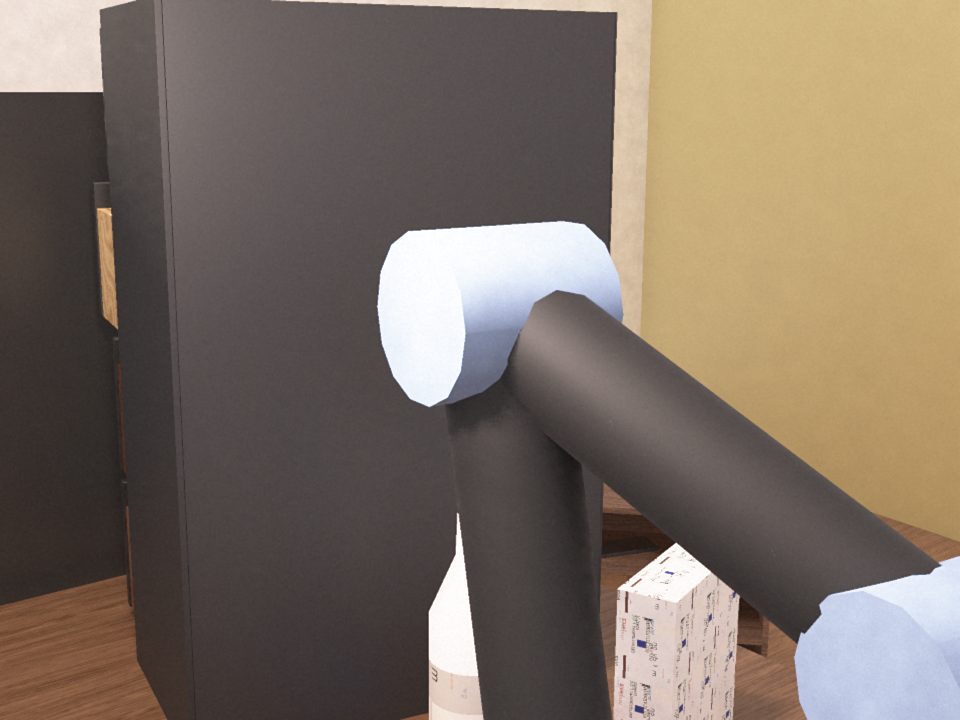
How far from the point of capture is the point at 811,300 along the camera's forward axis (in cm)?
466.5

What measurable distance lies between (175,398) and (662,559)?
45.5 centimetres

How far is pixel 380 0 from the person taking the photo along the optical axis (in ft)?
14.493

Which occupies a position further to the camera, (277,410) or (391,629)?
(391,629)

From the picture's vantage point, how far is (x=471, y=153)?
3.742 ft

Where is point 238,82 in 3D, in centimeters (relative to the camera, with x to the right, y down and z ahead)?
(-20.0, -22.9, 103.3)

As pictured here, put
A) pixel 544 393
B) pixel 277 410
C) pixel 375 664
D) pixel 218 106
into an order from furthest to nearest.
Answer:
1. pixel 375 664
2. pixel 277 410
3. pixel 218 106
4. pixel 544 393

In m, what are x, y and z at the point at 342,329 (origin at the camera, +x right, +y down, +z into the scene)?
(-0.123, -0.027, 1.118)

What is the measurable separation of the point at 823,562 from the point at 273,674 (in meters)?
0.649

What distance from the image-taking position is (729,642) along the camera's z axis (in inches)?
46.24

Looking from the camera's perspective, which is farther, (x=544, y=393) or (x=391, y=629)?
(x=391, y=629)

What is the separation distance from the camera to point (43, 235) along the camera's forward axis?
1486mm

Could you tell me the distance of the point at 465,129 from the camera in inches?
44.61

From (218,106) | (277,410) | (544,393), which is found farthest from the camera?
(277,410)

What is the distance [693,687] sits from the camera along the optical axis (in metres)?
1.102

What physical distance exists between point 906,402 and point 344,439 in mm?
3620

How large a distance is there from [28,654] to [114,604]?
0.145 metres

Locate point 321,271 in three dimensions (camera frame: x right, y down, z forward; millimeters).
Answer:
(-139, -78, 1098)

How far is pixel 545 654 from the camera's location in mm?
765

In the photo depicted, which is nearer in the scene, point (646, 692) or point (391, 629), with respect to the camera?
point (646, 692)

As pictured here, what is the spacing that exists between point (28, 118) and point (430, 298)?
0.886 metres

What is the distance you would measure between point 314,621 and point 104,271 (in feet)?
1.651

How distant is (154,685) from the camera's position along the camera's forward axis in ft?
4.164
